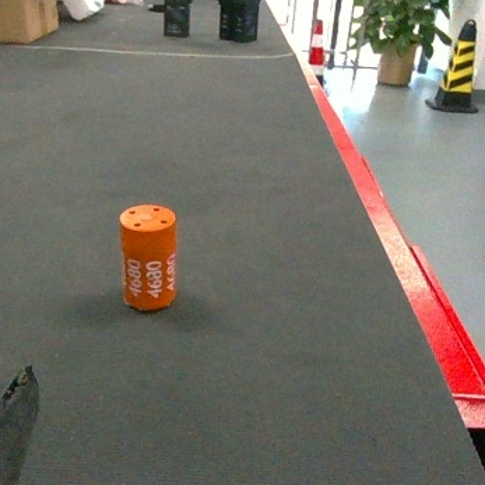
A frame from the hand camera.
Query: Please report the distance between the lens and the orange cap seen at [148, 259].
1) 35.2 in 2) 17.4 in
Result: 2
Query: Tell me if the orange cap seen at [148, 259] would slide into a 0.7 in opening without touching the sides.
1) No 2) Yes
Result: 1
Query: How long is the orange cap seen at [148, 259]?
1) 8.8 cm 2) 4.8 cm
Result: 1
